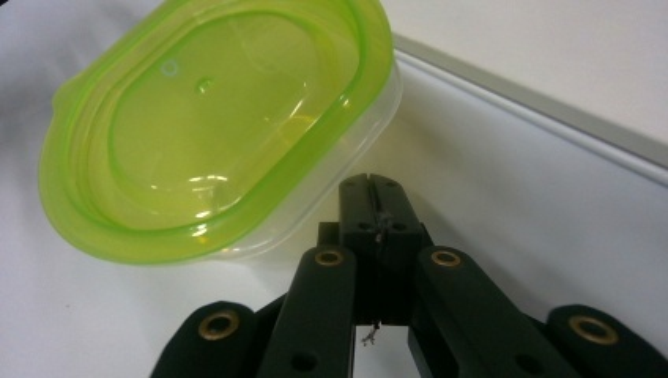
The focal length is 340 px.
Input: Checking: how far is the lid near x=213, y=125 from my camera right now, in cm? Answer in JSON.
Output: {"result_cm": 17}
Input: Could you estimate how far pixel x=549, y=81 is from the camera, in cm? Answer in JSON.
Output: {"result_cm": 12}
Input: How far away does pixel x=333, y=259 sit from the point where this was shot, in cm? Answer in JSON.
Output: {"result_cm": 7}
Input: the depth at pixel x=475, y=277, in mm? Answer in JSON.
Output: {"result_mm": 65}
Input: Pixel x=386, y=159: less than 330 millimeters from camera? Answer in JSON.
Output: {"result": true}
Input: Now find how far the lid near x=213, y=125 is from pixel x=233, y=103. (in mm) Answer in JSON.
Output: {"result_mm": 15}
